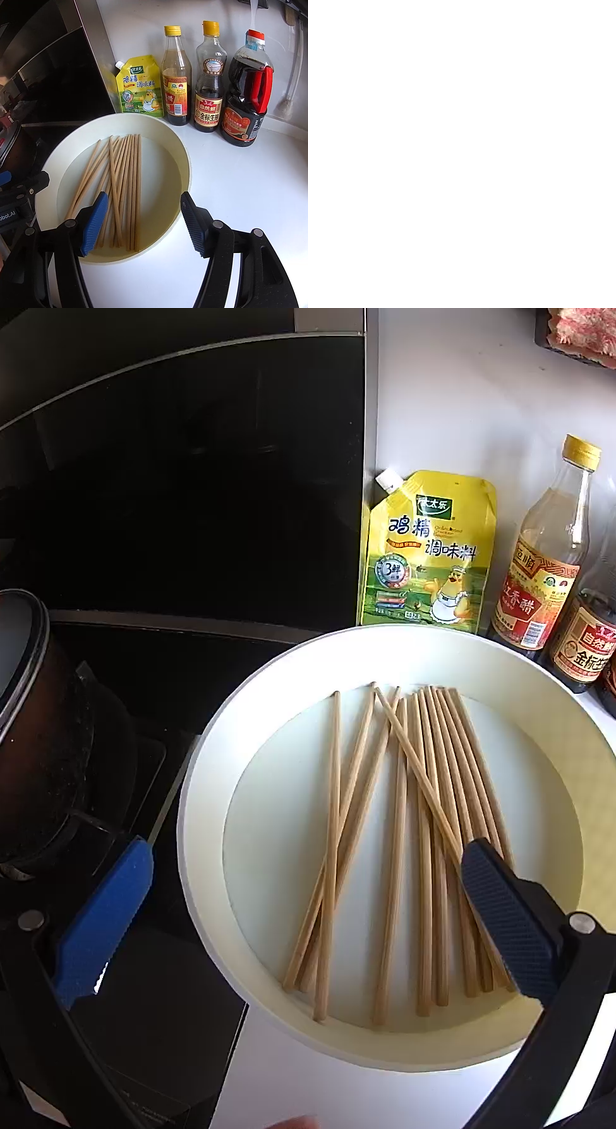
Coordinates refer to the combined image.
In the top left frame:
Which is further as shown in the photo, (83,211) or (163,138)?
(163,138)

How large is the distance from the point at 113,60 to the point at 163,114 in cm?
21.2

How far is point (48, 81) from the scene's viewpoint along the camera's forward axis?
1.078 ft

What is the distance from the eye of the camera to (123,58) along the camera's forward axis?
322 millimetres

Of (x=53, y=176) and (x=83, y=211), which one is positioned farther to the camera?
(x=53, y=176)

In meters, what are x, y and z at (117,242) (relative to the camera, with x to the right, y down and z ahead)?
(-0.056, 0.138, 0.193)

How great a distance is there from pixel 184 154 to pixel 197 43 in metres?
0.256

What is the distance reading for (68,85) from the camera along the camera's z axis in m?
0.333

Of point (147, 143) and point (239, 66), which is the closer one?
point (239, 66)

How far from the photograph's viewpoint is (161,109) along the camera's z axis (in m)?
0.386

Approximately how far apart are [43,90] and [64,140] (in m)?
0.283

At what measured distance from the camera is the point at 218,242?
0.056 meters

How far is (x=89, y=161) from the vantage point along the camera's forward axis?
29.8cm

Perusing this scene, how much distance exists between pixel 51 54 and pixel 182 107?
1.262 feet

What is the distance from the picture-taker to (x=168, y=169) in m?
0.267

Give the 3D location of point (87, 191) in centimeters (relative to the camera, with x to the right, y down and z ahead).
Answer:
(-13.0, 7.3, 25.8)

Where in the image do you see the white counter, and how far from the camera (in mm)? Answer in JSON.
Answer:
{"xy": [250, 190], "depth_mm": 240}

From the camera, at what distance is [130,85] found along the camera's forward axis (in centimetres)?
36.0
